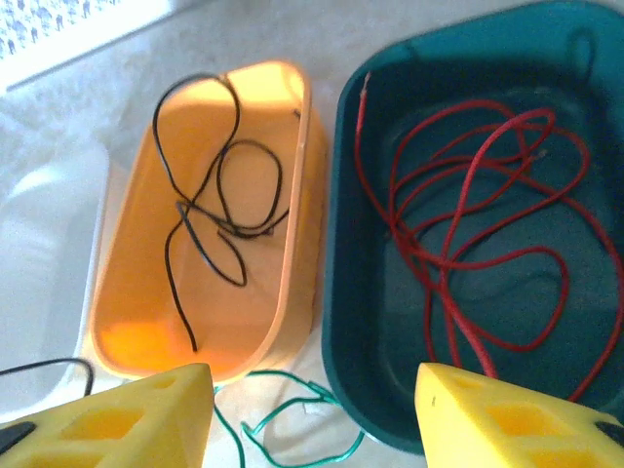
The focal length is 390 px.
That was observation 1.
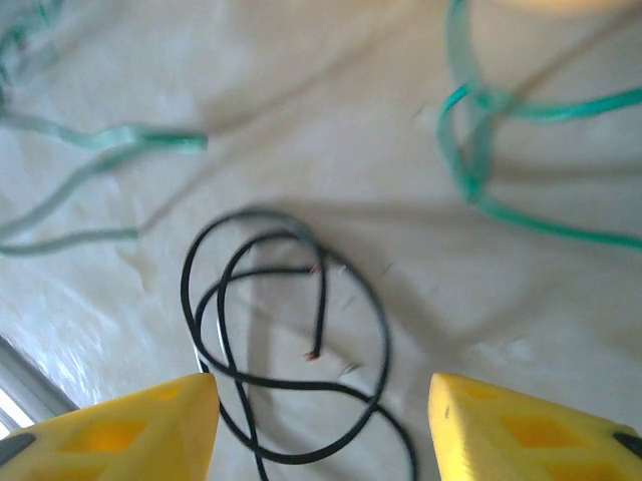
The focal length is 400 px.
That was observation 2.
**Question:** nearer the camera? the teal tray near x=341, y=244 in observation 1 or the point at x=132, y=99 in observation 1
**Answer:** the teal tray near x=341, y=244 in observation 1

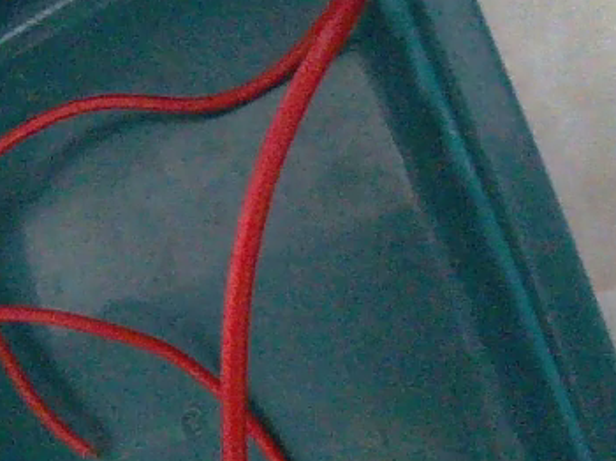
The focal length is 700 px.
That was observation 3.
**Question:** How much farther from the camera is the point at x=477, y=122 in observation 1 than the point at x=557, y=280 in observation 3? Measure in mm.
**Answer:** 195 millimetres

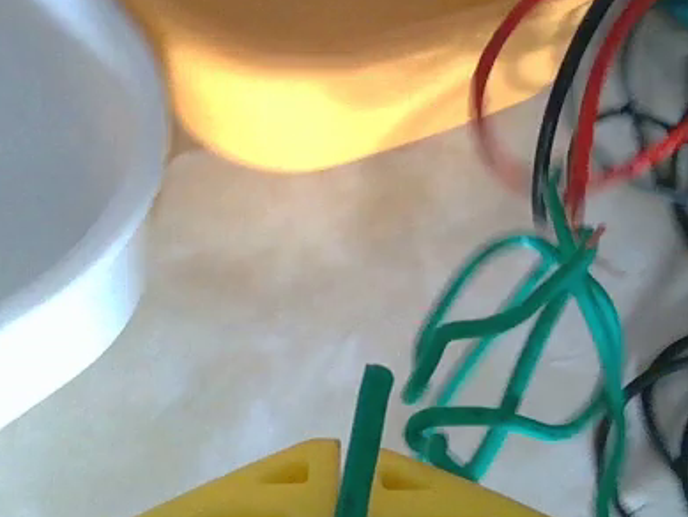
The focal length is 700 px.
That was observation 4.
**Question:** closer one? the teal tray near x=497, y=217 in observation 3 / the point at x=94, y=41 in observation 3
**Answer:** the teal tray near x=497, y=217 in observation 3

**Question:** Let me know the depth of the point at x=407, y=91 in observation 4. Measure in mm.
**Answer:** approx. 178 millimetres

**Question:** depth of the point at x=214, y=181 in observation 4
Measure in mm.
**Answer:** approx. 207 millimetres

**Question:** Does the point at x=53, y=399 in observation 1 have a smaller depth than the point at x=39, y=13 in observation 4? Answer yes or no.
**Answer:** no

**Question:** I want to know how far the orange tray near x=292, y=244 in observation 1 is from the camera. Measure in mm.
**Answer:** approx. 228 millimetres

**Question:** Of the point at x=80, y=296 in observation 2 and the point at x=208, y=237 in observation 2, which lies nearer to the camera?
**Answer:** the point at x=208, y=237 in observation 2

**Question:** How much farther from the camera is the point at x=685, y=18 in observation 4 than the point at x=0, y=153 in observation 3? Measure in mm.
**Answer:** 82 millimetres

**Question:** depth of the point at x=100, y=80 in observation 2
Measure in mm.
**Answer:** approx. 180 millimetres

